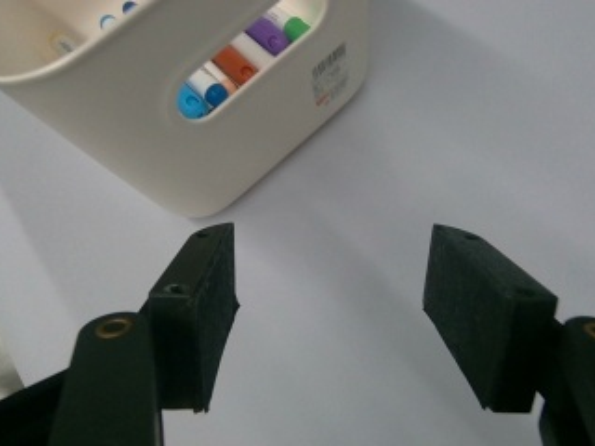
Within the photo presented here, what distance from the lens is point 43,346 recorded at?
25.4cm

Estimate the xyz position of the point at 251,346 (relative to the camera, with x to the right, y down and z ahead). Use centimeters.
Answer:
(-2.6, 6.9, 22.6)

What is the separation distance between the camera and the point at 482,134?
24.7 centimetres

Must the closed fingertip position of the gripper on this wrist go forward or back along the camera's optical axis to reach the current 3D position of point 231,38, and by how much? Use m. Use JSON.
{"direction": "forward", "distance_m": 0.046}

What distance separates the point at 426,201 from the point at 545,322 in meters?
0.175

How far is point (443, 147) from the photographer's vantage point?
24.9 cm

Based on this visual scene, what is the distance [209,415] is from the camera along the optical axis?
220 millimetres

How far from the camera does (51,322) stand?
26.0cm

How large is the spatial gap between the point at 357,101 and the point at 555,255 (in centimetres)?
15.0

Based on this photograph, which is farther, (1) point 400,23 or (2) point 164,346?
(1) point 400,23

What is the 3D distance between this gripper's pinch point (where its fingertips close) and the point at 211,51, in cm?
9.5

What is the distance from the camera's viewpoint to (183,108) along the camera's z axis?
262 millimetres

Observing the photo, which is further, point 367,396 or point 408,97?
point 408,97

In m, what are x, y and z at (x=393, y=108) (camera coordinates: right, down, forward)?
(0.063, -0.075, 0.266)

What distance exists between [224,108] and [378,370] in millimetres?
153

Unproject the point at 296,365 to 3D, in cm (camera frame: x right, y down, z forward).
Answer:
(-0.1, 7.8, 22.0)

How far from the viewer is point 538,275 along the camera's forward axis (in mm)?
212

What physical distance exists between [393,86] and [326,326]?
0.537ft

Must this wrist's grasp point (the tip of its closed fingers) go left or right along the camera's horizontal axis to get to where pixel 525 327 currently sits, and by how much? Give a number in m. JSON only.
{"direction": "right", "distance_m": 0.032}

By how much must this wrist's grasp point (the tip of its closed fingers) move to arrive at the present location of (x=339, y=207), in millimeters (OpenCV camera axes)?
(18, -16, 136)

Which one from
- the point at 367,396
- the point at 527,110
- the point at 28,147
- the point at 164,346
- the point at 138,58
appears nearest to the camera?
the point at 164,346

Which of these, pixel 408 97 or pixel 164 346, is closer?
pixel 164 346

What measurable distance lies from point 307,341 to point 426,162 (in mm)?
128

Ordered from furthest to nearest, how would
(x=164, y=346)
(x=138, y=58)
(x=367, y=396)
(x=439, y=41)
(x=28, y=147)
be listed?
1. (x=28, y=147)
2. (x=439, y=41)
3. (x=367, y=396)
4. (x=138, y=58)
5. (x=164, y=346)

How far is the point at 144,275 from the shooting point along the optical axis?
0.848 ft

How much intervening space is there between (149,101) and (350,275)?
0.140 meters

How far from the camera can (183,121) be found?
17.4 centimetres
